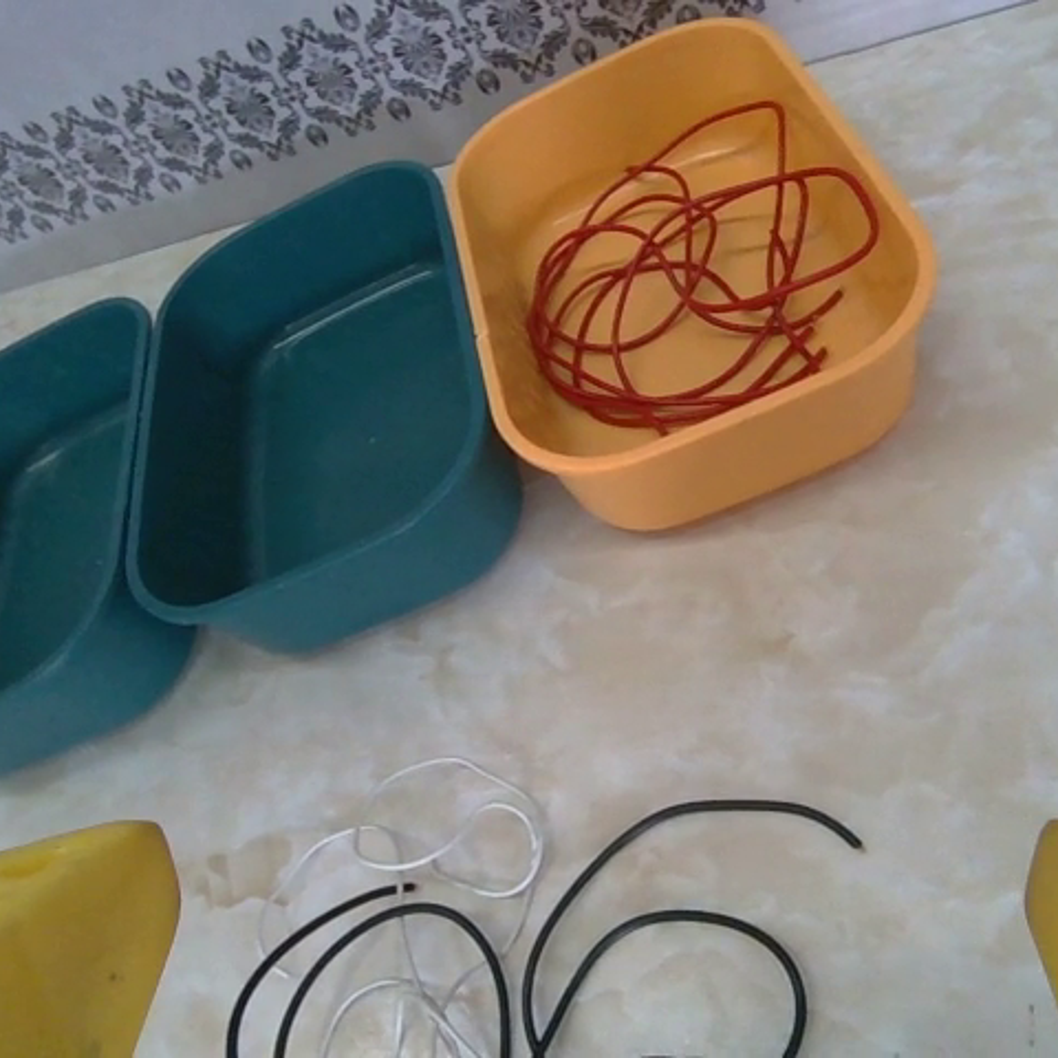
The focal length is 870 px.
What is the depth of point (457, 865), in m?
0.306
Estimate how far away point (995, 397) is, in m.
0.326
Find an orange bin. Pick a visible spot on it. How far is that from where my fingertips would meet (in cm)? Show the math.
Where the fingertips would meet: at (603, 866), depth ≈ 9.3 cm
Orange bin: at (536, 166), depth ≈ 44.1 cm
Ahead = object depth - fingertip depth = 44.1 - 9.3 = 34.8 cm
Right of the fingertips ≈ -3.2 cm
Down from the fingertips ≈ -22.5 cm
Straight-line distance = sqrt(ahead^2 + right^2 + down^2) = sqrt(34.8^2 + (-3.2)^2 + (-22.5)^2) = 41.6 cm
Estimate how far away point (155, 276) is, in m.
0.605
